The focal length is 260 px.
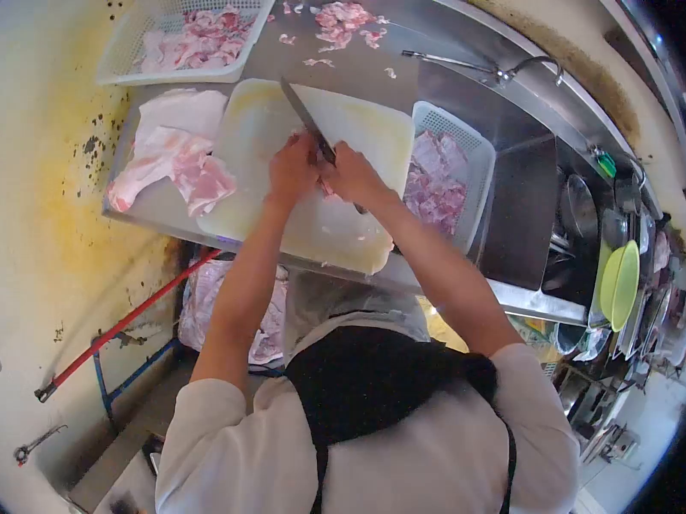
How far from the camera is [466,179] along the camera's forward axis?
2.743ft

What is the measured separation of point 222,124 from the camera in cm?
44.9

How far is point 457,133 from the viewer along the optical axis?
79.1 centimetres

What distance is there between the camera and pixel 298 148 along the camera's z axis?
0.414 meters

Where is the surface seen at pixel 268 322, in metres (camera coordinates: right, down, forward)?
(-0.346, 0.311, 1.179)

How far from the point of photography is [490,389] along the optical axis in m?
0.214

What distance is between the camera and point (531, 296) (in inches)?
24.07

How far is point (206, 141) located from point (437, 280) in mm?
506

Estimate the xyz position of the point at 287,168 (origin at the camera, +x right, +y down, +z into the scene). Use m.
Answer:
(-0.089, -0.144, 0.405)

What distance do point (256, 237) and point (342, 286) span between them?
0.270 m

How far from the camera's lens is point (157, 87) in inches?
16.67

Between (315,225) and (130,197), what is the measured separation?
44.4 cm

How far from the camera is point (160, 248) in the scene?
3.053 ft

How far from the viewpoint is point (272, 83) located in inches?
17.65

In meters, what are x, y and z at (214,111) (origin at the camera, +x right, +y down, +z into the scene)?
(-0.264, -0.311, 0.448)
